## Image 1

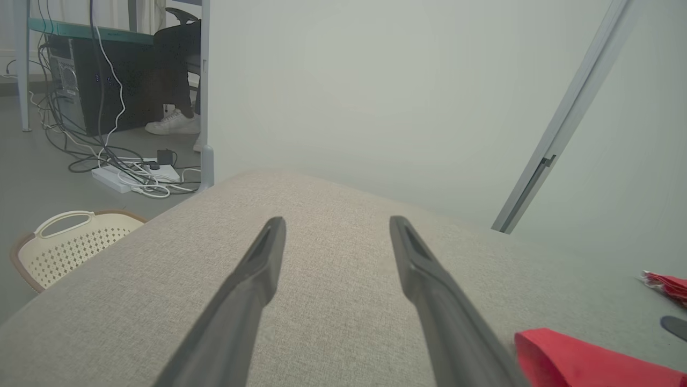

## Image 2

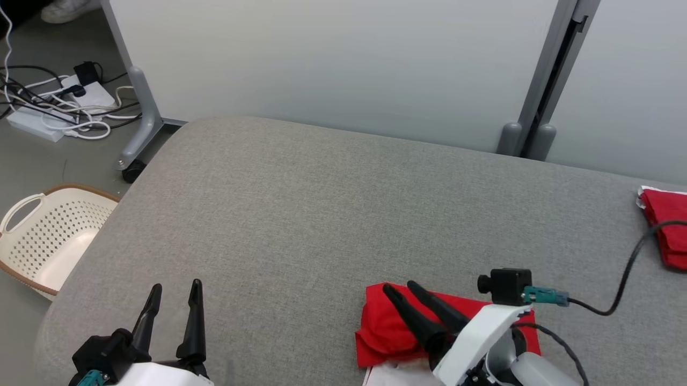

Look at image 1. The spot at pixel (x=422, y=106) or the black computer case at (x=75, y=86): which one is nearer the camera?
spot at pixel (x=422, y=106)
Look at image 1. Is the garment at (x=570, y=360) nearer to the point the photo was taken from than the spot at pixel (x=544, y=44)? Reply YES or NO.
YES
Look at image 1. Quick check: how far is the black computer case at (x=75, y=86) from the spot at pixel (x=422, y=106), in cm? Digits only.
133.4
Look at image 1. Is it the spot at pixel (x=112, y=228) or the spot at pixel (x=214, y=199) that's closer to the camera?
spot at pixel (x=214, y=199)
